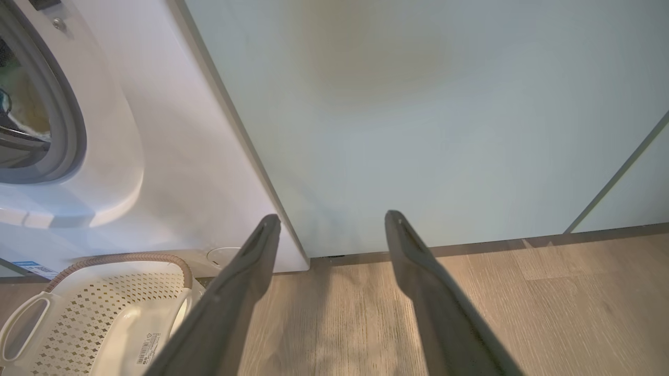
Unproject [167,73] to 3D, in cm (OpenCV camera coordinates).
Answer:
(-12.6, -8.6, 19.2)

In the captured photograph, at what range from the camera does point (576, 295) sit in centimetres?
40.2

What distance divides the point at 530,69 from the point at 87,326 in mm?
734

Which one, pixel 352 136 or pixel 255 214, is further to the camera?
pixel 255 214

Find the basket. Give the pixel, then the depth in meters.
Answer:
(119, 258), 0.412 meters

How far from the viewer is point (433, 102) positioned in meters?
0.216

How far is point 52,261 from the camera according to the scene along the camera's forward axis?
453 millimetres

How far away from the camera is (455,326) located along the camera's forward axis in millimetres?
64

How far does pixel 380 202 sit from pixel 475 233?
176 mm

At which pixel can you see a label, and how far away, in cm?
(146, 351), 43.8 cm

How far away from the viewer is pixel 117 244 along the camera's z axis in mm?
396

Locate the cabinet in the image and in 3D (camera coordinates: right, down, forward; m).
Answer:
[418,104], at (0.072, -0.069, 0.217)

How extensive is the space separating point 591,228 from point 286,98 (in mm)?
492

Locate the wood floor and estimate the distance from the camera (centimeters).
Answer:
(340, 324), 42.9 centimeters

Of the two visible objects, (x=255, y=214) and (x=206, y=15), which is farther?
(x=255, y=214)

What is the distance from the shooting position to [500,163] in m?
0.272

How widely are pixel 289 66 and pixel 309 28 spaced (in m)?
0.030

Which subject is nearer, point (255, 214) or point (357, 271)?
point (255, 214)

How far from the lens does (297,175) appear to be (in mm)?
277

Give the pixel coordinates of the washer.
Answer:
(172, 157)

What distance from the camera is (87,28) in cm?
17.7

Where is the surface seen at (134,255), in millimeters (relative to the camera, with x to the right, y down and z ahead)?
(-324, 112, 410)
